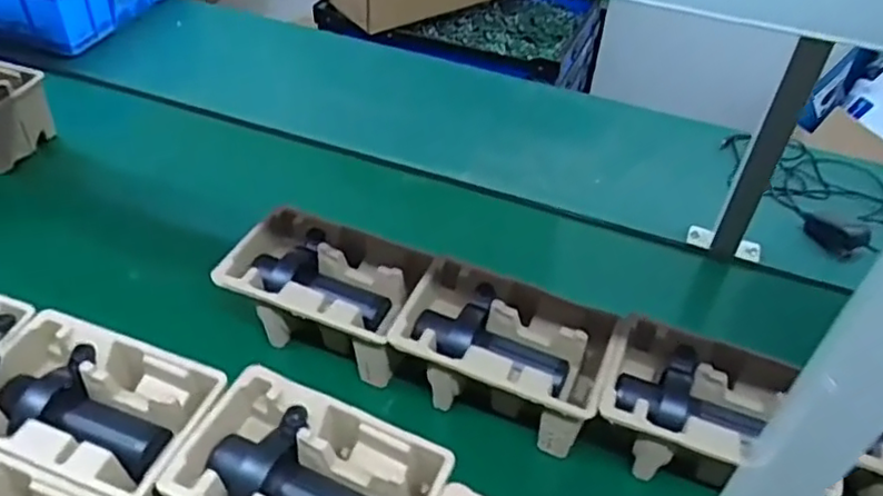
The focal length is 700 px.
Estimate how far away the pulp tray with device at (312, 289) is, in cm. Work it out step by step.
Opposite edges: (222, 258), (395, 320)
True span ≈ 21.8 cm
Span in pixels = √((395 − 222)² + (320 − 258)²) = 184 px
Depth = focal length × true span ÷ span in pixels = 700 × 21.8 ÷ 184 = 82.9 cm
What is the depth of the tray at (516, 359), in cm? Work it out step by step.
Opposite edges: (395, 320), (600, 391)
True span ≈ 24.0 cm
Span in pixels = √((600 − 395)² + (391 − 320)²) = 217 px
Depth = focal length × true span ÷ span in pixels = 700 × 24.0 ÷ 217 = 77.4 cm
